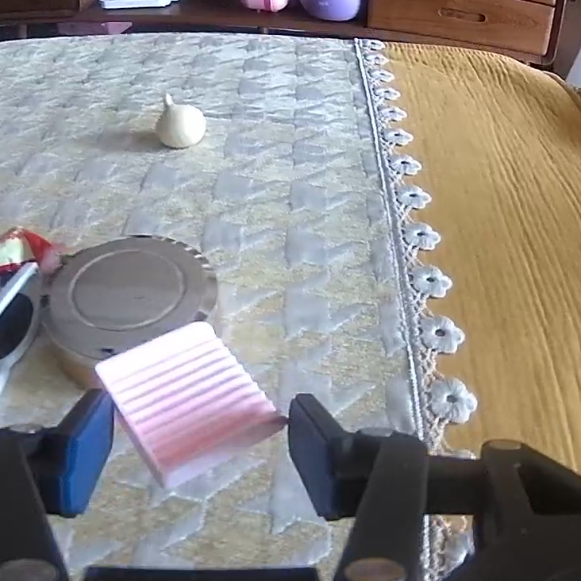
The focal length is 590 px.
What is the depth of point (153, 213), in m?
0.325
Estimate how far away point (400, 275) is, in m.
0.277
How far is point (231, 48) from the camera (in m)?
0.501
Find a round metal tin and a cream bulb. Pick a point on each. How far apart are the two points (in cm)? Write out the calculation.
Round metal tin: pixel (129, 298), depth: about 24.0 cm
Cream bulb: pixel (181, 126), depth: about 36.4 cm
Gap across the image: about 10.2 cm
Depth gap = 36.4 - 24.0 = 12.4 cm
Distance = sqrt(gap across the image^2 + depth gap^2) = sqrt(10.2^2 + 12.4^2) = 16.1 cm
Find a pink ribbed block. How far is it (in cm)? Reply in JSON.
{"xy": [187, 392], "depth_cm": 14.5}
